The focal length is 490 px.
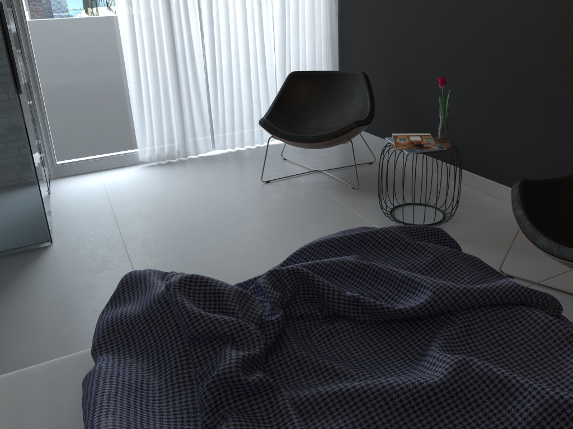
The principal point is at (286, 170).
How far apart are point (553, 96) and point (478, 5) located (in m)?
0.73

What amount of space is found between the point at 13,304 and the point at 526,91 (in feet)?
9.12

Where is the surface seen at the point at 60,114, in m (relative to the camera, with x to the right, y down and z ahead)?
(-1.70, -0.42, 3.72)

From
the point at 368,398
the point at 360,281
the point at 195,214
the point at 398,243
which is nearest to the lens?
the point at 368,398

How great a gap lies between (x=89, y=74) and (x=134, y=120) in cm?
46

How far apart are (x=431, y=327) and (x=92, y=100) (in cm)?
338

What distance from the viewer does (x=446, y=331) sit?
3.30 feet

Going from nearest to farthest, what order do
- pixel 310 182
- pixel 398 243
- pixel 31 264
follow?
pixel 398 243, pixel 31 264, pixel 310 182

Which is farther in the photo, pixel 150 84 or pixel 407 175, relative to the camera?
pixel 150 84

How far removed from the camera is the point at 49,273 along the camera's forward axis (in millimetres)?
2432

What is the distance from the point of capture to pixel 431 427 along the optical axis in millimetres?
844

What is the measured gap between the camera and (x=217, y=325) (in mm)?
970

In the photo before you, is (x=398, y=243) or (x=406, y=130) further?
(x=406, y=130)

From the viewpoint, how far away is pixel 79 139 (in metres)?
3.82

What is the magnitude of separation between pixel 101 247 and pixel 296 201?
1.19m

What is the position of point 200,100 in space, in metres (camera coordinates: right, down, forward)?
(-0.70, -0.57, 4.01)

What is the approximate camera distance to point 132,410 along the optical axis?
85cm

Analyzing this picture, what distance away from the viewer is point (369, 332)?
107cm

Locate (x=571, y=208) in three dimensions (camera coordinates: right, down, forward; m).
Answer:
(1.18, 0.16, 2.05)

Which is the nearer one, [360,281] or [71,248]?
[360,281]

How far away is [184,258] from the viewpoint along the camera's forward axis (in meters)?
2.51

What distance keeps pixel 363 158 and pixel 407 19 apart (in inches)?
42.7

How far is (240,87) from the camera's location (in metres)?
4.11
